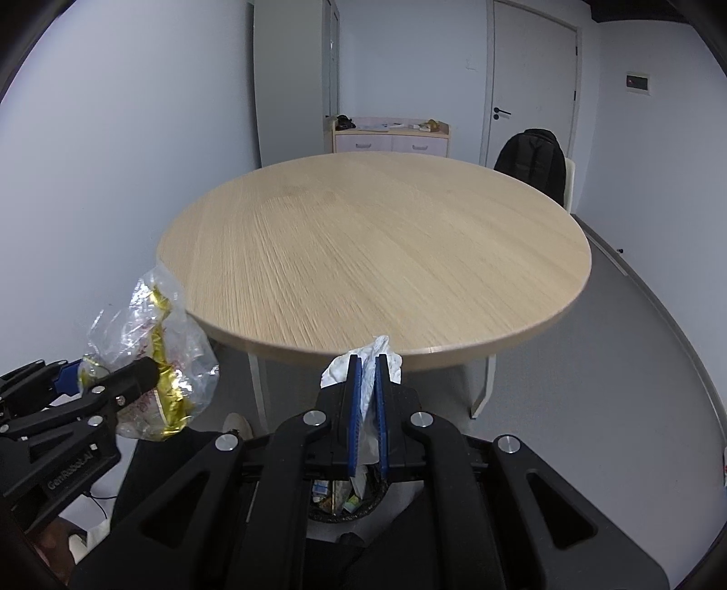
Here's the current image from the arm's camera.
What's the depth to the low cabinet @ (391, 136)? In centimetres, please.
166.6 cm

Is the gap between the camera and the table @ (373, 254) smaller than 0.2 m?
no

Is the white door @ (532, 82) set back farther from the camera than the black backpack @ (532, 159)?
yes

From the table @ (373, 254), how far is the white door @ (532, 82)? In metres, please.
2.674 m

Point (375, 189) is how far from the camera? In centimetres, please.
50.8 cm

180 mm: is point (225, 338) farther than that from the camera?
yes

